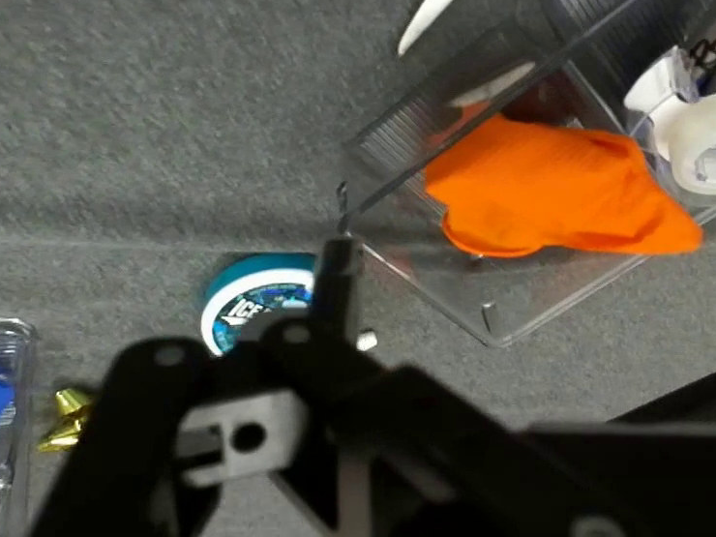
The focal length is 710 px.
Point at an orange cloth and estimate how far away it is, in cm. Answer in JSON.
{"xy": [540, 185], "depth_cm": 27.1}
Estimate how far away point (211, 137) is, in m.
0.315
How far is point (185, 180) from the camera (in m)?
0.327
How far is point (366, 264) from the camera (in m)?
0.388
